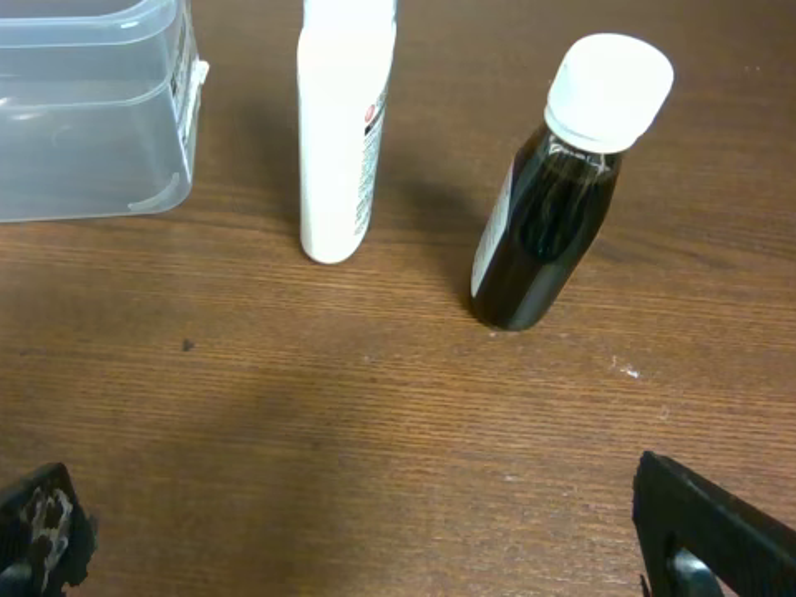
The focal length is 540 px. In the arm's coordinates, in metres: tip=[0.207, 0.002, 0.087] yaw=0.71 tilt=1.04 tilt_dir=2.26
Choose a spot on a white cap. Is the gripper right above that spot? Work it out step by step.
White cap: pixel (611, 92)
Going straight down, the gripper lands at: (321, 576)
Gap right in the picture ≈ 0.076 m
Gap up in the picture ≈ 0.107 m
Picture right, in the arm's axes = (cos(yaw), sin(yaw)) = (cos(0.71), sin(0.71)) = (0.758, 0.652)
Picture up, in the arm's axes = (-sin(yaw), cos(yaw)) = (-0.652, 0.758)
Move = gap right × picture right + gap up × picture up = 0.076 × (0.758, 0.652) + 0.107 × (-0.652, 0.758) = (-0.012, 0.131) m
Target = tip + move = (0.207, 0.002) + (-0.012, 0.131) = (0.195, 0.133) m
Length of the move = √((-0.012)² + 0.131²) = 0.132 m
Lined up (within 0.02 m)? 0.132 ≥ 0.02, so no
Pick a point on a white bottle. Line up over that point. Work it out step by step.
White bottle: pixel (347, 125)
Going straight down, the gripper lands at: (321, 576)
Gap right in the picture ≈ 0.005 m
Gap up in the picture ≈ 0.128 m
Picture right, in the arm's axes = (cos(yaw), sin(yaw)) = (cos(0.71), sin(0.71)) = (0.758, 0.652)
Picture up, in the arm's axes = (-sin(yaw), cos(yaw)) = (-0.652, 0.758)
Move = gap right × picture right + gap up × picture up = 0.005 × (0.758, 0.652) + 0.128 × (-0.652, 0.758) = (-0.080, 0.100) m
Target = tip + move = (0.207, 0.002) + (-0.080, 0.100) = (0.127, 0.102) m
Length of the move = √((-0.080)² + 0.100²) = 0.128 m
Lined up before moving (within 0.02 m)? 0.128 ≥ 0.02, so no
